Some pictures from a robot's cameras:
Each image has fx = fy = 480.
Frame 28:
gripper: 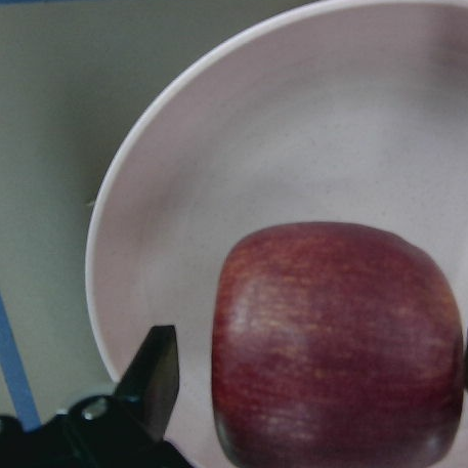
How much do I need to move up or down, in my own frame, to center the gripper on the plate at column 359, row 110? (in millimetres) 74 millimeters up
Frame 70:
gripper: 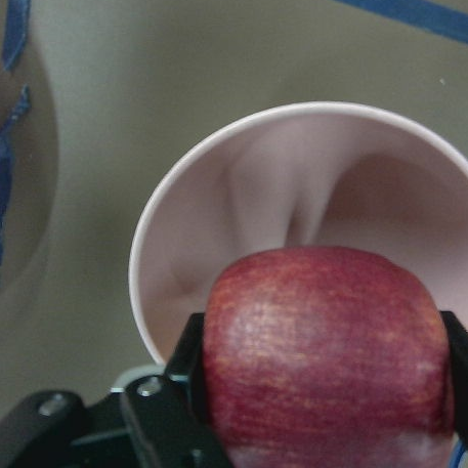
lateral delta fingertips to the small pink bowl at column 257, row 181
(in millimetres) 24 millimeters left
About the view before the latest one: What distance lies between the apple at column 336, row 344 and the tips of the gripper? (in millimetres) 48 millimeters
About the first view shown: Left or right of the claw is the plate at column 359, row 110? right
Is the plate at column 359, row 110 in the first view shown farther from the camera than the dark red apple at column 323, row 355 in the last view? yes
